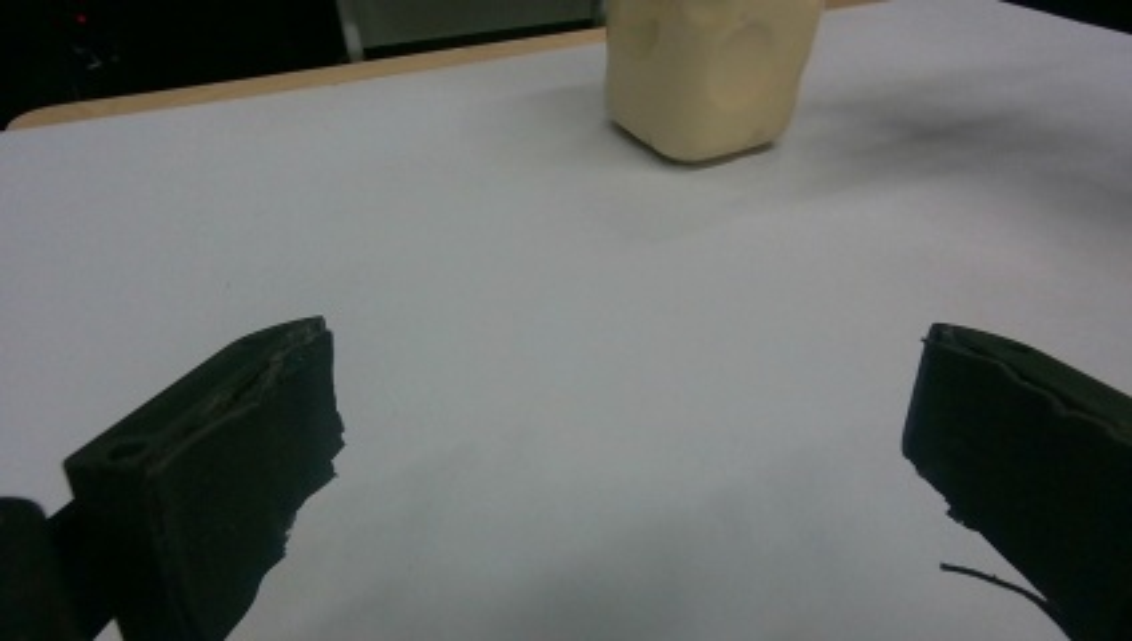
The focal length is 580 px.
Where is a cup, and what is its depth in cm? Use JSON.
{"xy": [708, 70], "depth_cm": 25.7}
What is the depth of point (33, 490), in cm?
15.5
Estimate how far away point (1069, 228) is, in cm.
25.9
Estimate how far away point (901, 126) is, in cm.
33.6
